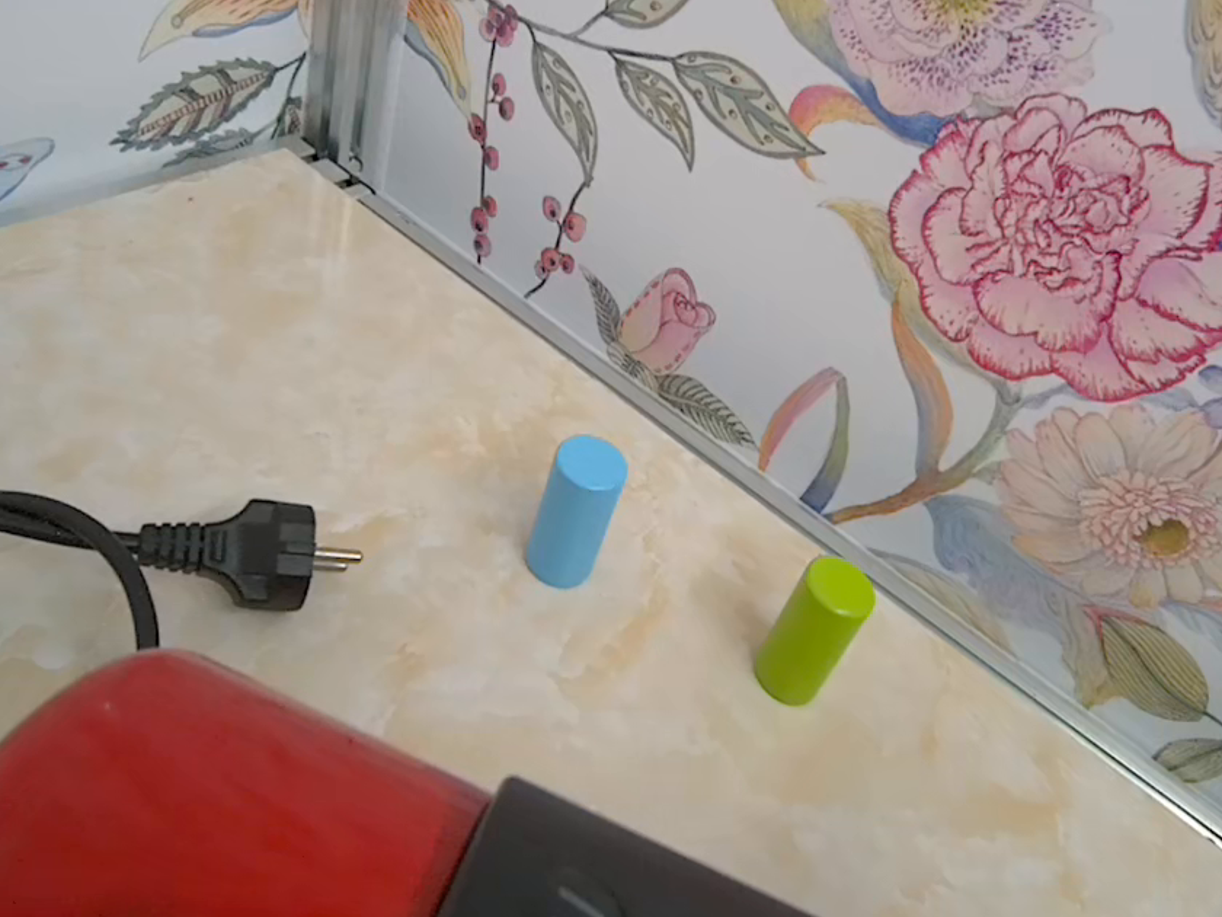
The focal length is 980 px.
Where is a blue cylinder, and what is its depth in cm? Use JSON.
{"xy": [585, 486], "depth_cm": 37.9}
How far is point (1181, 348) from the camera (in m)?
0.436
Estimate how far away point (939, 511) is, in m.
0.533
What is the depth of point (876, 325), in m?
0.510
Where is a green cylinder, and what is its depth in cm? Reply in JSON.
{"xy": [827, 607], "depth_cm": 38.1}
